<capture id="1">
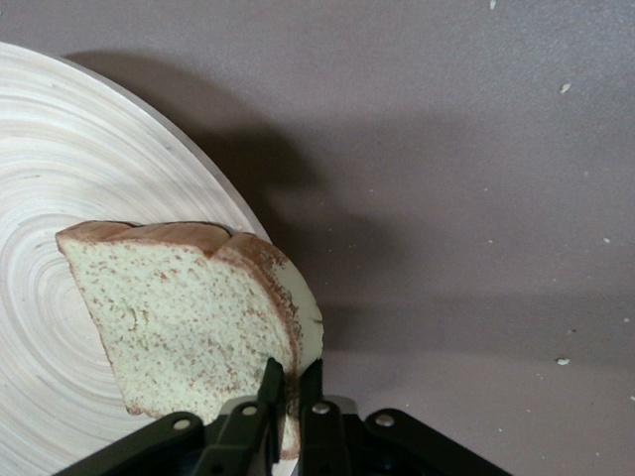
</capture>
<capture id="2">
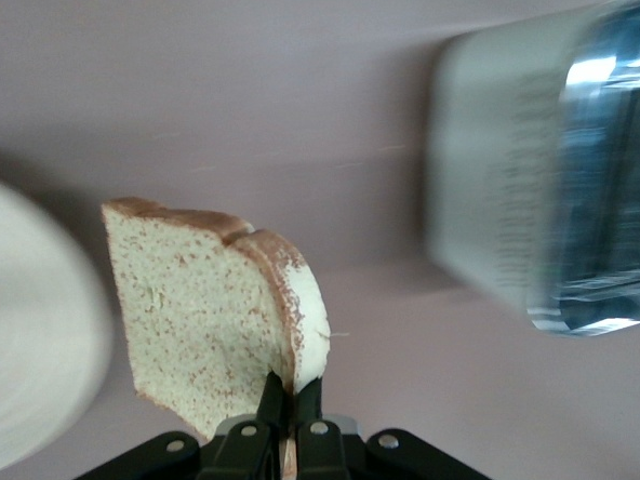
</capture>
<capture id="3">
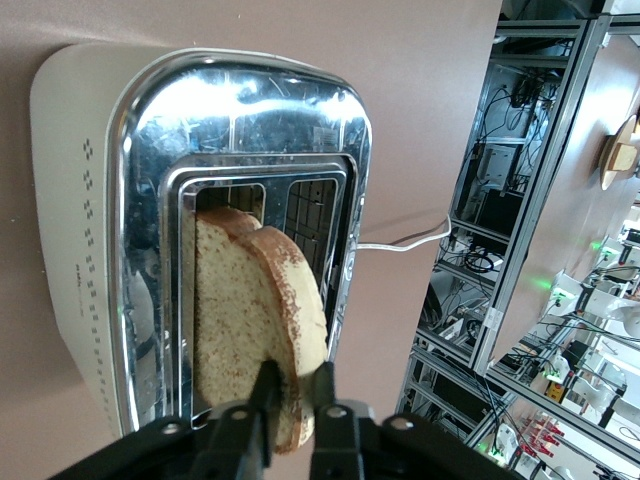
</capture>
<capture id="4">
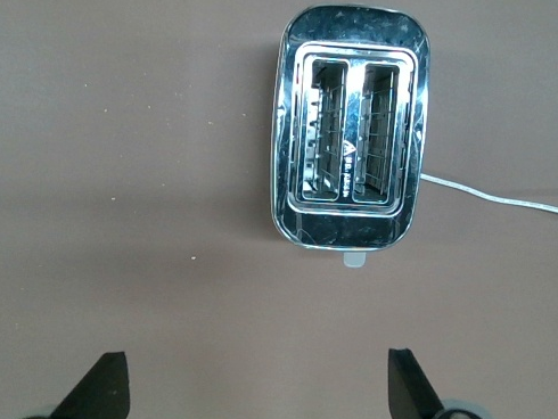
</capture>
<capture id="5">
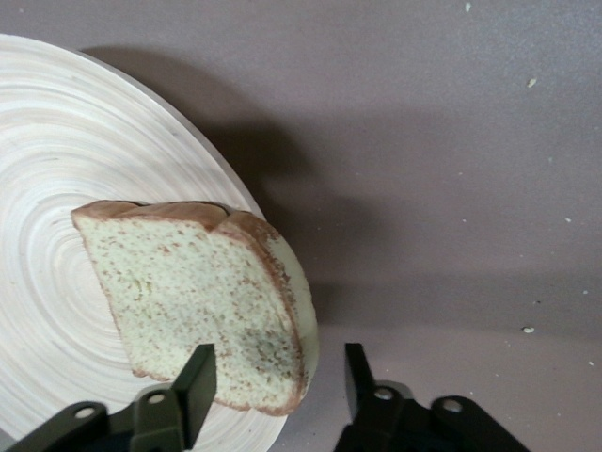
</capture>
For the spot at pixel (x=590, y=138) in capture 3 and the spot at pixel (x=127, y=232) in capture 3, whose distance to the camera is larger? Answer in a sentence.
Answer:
Ranking the spot at pixel (x=590, y=138) in capture 3 and the spot at pixel (x=127, y=232) in capture 3 by depth, the farther comes out as the spot at pixel (x=590, y=138) in capture 3.
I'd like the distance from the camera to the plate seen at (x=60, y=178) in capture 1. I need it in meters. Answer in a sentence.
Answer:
Measured from the camera, the plate seen at (x=60, y=178) in capture 1 is 0.191 m away.
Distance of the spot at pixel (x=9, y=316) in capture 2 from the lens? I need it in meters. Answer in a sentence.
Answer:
The z-distance from the camera to the spot at pixel (x=9, y=316) in capture 2 is 0.346 m.
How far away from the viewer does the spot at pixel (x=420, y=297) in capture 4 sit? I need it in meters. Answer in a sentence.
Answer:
In camera coordinates, the spot at pixel (x=420, y=297) in capture 4 has a depth of 0.661 m.
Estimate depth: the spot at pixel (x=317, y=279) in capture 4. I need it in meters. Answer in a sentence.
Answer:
The distance from the camera to the spot at pixel (x=317, y=279) in capture 4 is 0.653 m.
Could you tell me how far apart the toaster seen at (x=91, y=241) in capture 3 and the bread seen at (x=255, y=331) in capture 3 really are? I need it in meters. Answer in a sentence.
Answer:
As the crow flies, the toaster seen at (x=91, y=241) in capture 3 to the bread seen at (x=255, y=331) in capture 3 is 0.081 m.
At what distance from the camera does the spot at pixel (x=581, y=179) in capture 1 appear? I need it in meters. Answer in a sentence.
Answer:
From where the picture was taken, the spot at pixel (x=581, y=179) in capture 1 is about 0.150 m away.
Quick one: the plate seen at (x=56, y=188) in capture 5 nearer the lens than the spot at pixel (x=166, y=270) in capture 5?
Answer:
no
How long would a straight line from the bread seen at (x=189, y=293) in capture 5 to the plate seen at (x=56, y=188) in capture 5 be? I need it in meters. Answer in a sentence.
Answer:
The Euclidean distance from the bread seen at (x=189, y=293) in capture 5 to the plate seen at (x=56, y=188) in capture 5 measures 0.115 m.
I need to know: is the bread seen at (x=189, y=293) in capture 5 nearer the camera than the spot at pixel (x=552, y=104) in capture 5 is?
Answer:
no
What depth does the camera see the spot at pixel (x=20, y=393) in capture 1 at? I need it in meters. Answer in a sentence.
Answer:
From where the picture was taken, the spot at pixel (x=20, y=393) in capture 1 is about 0.259 m away.
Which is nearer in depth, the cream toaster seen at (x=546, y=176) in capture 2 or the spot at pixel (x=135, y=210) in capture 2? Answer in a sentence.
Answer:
Depth-wise, of the cream toaster seen at (x=546, y=176) in capture 2 and the spot at pixel (x=135, y=210) in capture 2, the nearer is the spot at pixel (x=135, y=210) in capture 2.
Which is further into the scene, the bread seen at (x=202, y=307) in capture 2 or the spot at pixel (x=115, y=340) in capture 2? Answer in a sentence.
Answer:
Of the bread seen at (x=202, y=307) in capture 2 and the spot at pixel (x=115, y=340) in capture 2, the one with the larger depth is the spot at pixel (x=115, y=340) in capture 2.
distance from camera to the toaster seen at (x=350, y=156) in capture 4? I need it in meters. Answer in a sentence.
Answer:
The camera is separated from the toaster seen at (x=350, y=156) in capture 4 by 0.438 m.
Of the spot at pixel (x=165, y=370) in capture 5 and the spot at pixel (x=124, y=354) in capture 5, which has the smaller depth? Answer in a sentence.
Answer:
Looking at the spot at pixel (x=165, y=370) in capture 5 and the spot at pixel (x=124, y=354) in capture 5, what sits nearer the lens is the spot at pixel (x=165, y=370) in capture 5.
